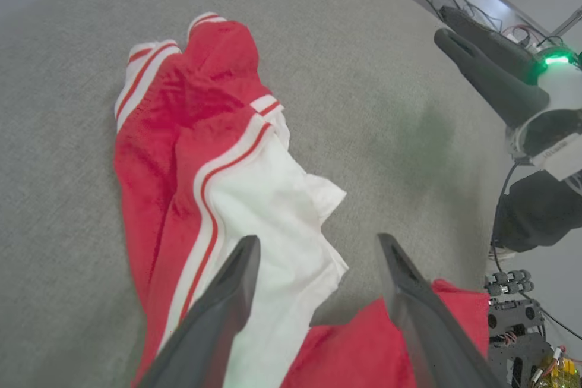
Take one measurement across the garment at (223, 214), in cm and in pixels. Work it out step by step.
Physical span ~ 13.4 cm
Opposite edges: (125, 224), (337, 204)
Span in the image = sqrt((337 - 125)**2 + (224 - 204)**2) = 213 px
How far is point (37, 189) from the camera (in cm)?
17.5
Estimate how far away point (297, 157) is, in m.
0.245
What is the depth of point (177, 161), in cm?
17.3
